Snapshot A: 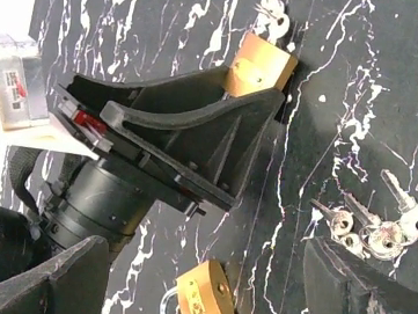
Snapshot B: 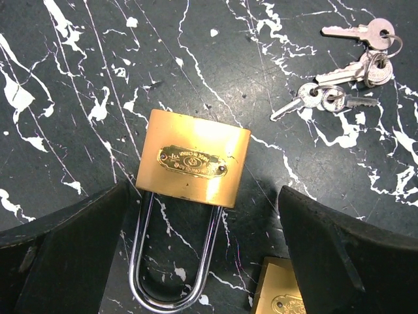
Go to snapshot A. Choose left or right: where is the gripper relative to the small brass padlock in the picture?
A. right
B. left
B.
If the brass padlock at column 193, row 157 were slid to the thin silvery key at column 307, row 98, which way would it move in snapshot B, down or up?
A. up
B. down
A.
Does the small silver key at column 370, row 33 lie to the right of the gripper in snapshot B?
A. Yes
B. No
A.
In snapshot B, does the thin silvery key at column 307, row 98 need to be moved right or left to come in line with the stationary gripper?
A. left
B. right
A.
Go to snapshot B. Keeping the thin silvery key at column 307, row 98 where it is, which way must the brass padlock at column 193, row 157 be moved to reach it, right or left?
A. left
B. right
B.
